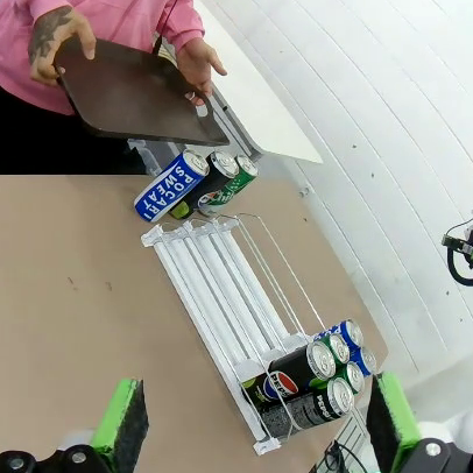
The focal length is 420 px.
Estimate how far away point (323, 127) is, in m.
2.014
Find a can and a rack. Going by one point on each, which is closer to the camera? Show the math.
Can: pixel (186, 173), depth ~ 62.2 cm
Rack: pixel (225, 263), depth ~ 75.5 cm
Depths: 62.2 < 75.5
Closer to the camera: can
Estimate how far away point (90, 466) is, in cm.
9.1
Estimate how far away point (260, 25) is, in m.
2.113
